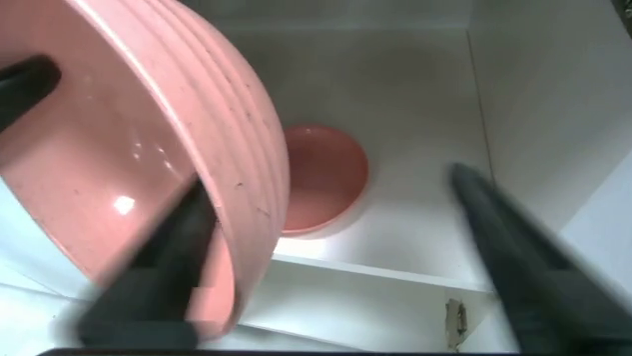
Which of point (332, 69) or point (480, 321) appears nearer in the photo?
point (480, 321)

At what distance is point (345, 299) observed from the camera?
604 millimetres

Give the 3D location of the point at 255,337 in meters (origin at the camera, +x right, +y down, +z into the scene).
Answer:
(-0.111, 0.290, 0.589)

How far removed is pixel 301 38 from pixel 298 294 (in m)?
0.513

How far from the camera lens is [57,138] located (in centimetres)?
15.7

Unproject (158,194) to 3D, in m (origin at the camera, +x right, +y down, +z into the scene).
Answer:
(-0.087, 0.009, 0.178)

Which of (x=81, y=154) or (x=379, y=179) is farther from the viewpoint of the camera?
(x=379, y=179)

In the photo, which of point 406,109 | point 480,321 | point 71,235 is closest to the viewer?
point 71,235

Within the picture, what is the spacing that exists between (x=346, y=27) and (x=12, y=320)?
3.490 feet

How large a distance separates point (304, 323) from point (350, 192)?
32.4 centimetres

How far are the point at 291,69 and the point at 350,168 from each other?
296 millimetres

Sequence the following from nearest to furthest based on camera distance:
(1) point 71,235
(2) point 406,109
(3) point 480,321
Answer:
1. (1) point 71,235
2. (3) point 480,321
3. (2) point 406,109

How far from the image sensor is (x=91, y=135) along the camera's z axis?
6.39 inches

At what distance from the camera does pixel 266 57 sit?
2.100ft

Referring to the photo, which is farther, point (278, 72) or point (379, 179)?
point (278, 72)

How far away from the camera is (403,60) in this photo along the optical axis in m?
0.595

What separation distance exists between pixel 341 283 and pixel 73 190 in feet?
1.747

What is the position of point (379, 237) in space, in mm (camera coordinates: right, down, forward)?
(71, 66, 361)

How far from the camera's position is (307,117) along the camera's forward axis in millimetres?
518

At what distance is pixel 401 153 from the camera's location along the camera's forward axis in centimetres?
44.4

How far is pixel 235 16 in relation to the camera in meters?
0.678

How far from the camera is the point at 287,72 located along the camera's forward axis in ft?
1.972

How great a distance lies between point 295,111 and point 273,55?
18.2cm
